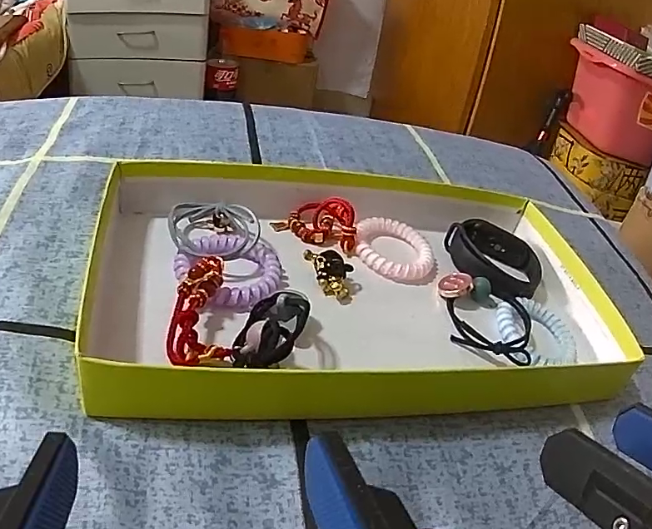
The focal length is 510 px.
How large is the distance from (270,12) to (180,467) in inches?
63.44

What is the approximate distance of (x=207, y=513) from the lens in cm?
15.6

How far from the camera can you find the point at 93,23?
1149 mm

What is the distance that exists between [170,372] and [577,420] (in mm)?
204

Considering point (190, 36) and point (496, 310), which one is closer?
point (496, 310)

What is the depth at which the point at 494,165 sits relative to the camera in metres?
0.461

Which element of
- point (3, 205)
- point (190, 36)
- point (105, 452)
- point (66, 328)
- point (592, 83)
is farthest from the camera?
point (190, 36)

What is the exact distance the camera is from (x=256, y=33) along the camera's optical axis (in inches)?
58.90

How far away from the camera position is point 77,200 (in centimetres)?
28.1

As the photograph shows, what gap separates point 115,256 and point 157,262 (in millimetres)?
22

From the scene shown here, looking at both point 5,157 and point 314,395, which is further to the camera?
point 5,157

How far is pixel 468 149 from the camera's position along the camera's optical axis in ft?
1.569

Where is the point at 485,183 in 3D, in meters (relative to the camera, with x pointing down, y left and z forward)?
(-0.070, -0.140, 0.425)

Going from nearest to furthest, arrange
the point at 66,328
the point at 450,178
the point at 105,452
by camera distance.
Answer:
the point at 105,452 < the point at 66,328 < the point at 450,178

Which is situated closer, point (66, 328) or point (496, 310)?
point (66, 328)

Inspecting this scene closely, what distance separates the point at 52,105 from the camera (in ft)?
1.265

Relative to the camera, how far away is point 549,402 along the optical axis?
0.233m

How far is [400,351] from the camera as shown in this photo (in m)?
0.240

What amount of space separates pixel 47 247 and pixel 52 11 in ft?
4.121

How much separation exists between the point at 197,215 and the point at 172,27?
1.157 meters

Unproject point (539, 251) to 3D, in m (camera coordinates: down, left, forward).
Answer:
(-0.011, -0.148, 0.332)

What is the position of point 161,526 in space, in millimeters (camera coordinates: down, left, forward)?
(88, 51, 149)

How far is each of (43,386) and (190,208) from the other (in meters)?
0.137
